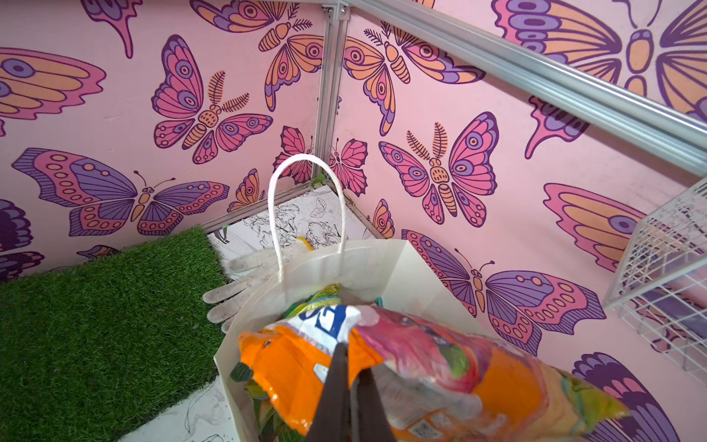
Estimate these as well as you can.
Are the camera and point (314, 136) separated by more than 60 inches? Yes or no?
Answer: No
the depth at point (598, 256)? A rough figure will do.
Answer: 13 inches
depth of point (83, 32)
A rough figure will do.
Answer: 12 inches
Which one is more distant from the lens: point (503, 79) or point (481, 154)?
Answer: Point (481, 154)
